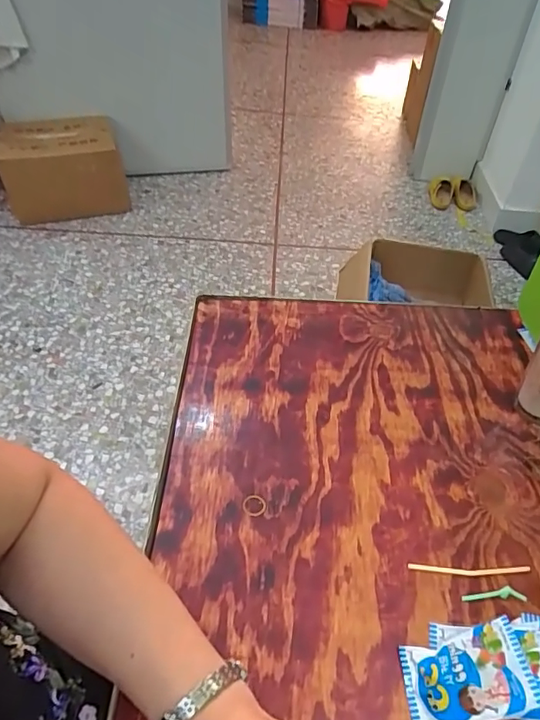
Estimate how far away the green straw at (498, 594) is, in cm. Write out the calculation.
Opposite edges: (461, 597), (526, 597)
Physical span ~ 6.3 cm
Apparent span = 526 - 461 = 65 px
Focal length ~ 490 px
Depth = focal length * physical span / apparent span = 490 * 6.3 / 65 = 47.5 cm
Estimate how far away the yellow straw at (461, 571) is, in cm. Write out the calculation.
Opposite edges: (408, 568), (529, 572)
Physical span ~ 12.1 cm
Apparent span = sqrt((529 - 408)**2 + (572 - 568)**2) = 121 px
Depth = focal length * physical span / apparent span = 490 * 12.1 / 121 = 49.0 cm
